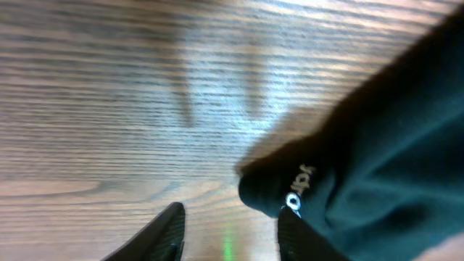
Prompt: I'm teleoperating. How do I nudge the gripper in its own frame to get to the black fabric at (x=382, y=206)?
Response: right: 3.3 inches, down: 0.8 inches, forward: 1.1 inches

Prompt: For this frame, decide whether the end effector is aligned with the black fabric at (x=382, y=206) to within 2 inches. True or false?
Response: false

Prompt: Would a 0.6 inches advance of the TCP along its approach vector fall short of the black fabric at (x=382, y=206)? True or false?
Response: true

